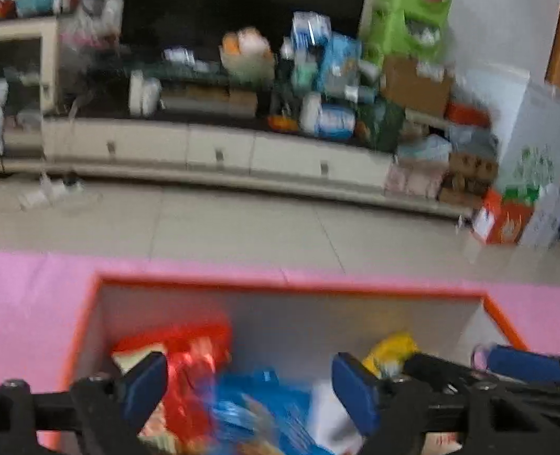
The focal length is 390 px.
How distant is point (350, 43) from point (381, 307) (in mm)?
1417

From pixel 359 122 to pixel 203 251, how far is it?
0.802 meters

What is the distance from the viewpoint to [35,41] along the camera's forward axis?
119.5cm

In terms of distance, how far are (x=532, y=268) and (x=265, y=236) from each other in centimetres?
129.8

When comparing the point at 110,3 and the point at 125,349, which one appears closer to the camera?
the point at 125,349

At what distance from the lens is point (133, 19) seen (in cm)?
141.2

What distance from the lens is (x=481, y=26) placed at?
72.36 inches

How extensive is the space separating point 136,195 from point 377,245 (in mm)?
912

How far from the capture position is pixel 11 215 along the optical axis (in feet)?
3.655

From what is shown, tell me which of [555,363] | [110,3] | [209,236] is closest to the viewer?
[555,363]

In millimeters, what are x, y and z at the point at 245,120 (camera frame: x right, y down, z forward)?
(-127, -409, 1446)

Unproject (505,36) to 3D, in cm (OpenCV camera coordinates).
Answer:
(136.7, -118.1, 187.3)

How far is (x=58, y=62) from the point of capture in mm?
1263

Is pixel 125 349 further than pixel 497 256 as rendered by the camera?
No

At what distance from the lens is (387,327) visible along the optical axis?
271 millimetres

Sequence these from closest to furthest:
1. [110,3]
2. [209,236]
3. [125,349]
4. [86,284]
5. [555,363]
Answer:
[555,363] → [125,349] → [86,284] → [209,236] → [110,3]

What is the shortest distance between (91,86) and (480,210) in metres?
1.812

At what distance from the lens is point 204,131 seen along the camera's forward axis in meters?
1.371

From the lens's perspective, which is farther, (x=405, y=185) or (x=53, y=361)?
(x=405, y=185)

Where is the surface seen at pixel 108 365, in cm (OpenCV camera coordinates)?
(-11.1, 8.8, 22.6)

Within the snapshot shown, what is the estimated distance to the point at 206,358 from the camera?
0.221 m

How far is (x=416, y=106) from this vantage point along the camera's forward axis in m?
1.573

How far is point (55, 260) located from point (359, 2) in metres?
1.607
